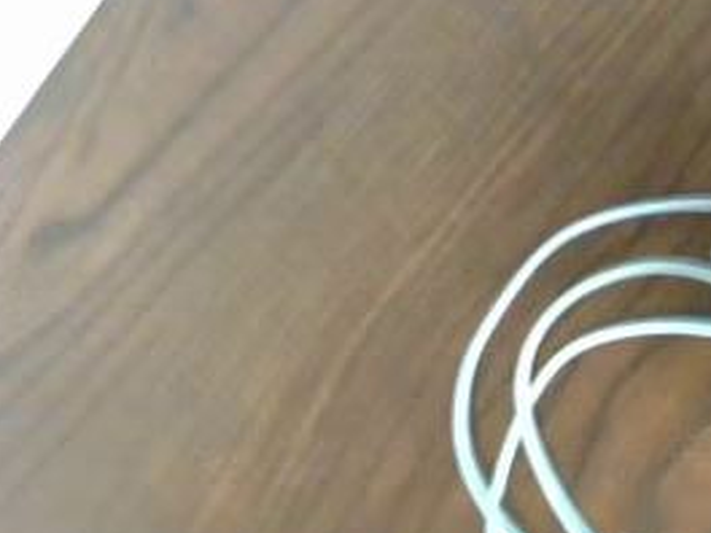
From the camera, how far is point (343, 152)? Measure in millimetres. 313
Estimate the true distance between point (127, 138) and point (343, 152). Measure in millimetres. 114
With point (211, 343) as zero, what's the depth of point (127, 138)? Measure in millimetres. 59
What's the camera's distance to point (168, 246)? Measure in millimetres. 351
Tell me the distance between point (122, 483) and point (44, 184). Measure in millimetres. 146
